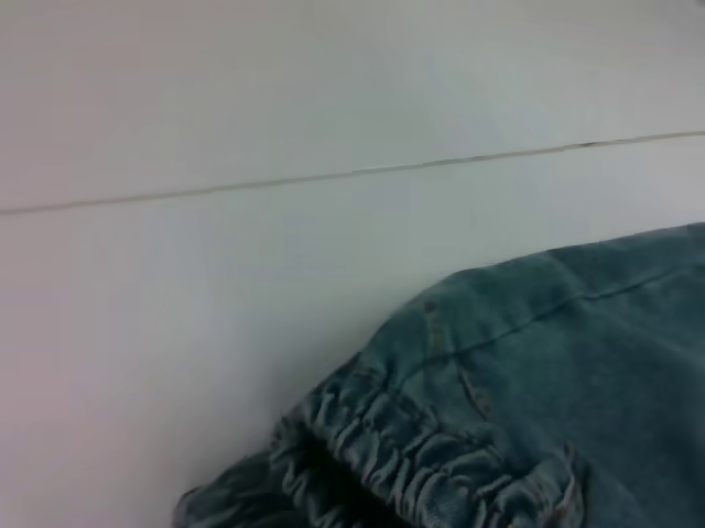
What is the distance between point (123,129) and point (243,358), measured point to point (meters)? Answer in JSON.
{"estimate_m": 0.174}
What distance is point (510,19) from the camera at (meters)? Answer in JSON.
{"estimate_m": 0.672}
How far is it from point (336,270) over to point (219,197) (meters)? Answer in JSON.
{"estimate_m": 0.078}
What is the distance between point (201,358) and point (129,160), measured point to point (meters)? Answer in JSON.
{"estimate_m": 0.140}
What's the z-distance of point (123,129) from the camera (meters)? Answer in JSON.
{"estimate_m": 0.389}
